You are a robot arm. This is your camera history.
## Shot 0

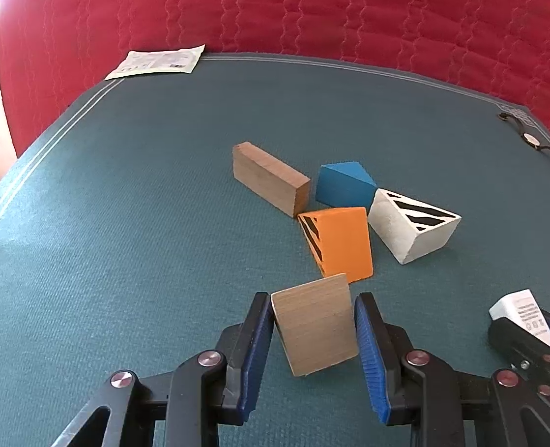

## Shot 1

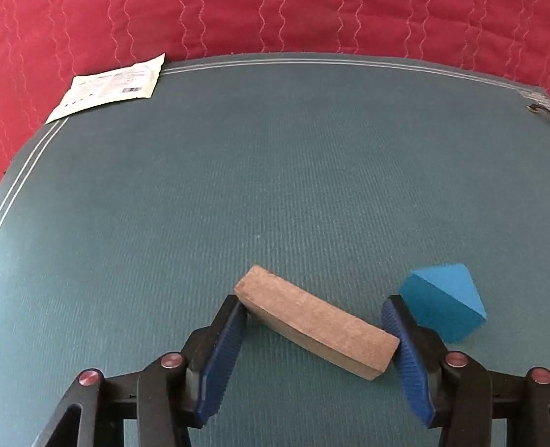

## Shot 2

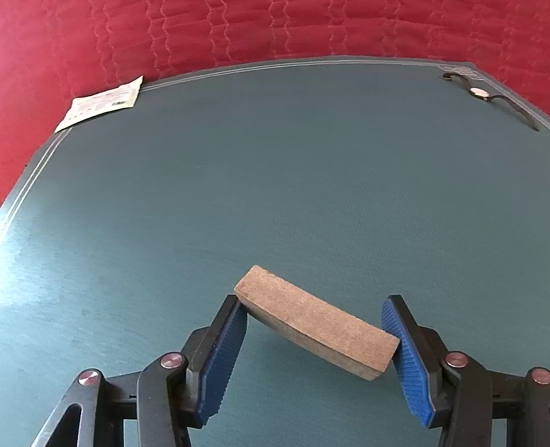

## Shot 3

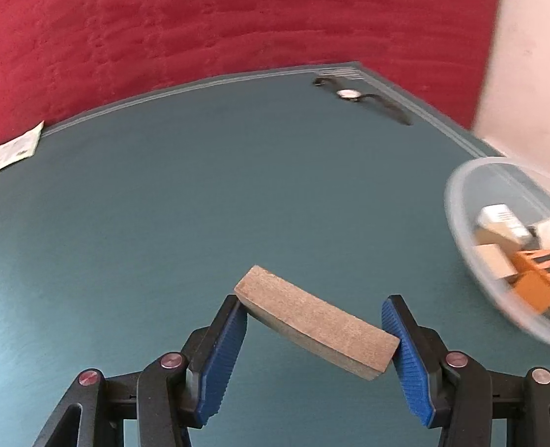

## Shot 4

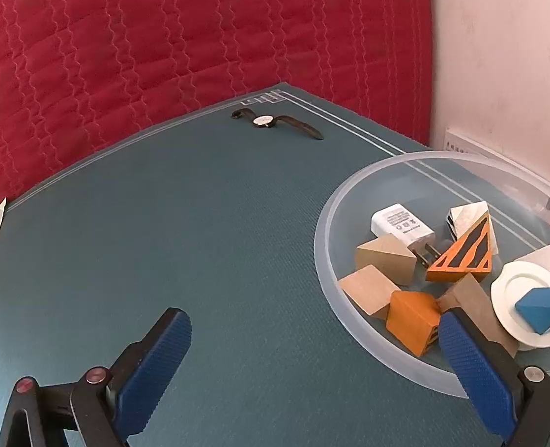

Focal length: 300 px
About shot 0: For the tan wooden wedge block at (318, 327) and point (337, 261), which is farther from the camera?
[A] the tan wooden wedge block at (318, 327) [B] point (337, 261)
B
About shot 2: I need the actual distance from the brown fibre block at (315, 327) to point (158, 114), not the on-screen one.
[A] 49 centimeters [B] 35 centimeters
B
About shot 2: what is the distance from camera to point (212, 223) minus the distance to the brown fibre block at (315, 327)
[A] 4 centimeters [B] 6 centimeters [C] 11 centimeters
C
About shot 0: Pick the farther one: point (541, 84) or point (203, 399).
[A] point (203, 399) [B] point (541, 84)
B
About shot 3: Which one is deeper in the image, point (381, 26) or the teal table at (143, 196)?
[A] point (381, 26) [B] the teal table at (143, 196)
A
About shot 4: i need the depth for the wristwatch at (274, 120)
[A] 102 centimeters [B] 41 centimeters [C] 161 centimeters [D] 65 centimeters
B
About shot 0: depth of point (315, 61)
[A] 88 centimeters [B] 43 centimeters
B
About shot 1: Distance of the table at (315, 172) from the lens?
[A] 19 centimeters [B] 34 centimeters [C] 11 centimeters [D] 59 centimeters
A
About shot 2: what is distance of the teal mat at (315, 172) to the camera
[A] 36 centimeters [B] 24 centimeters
B
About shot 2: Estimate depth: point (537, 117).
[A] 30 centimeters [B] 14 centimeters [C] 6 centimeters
A
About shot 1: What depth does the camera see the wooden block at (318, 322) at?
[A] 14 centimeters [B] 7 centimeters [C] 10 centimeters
C
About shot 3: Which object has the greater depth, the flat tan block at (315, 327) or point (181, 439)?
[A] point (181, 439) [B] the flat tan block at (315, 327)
B
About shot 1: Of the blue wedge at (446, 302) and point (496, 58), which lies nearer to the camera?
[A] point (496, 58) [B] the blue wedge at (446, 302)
B
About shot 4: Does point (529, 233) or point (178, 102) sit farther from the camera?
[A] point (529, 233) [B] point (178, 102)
B
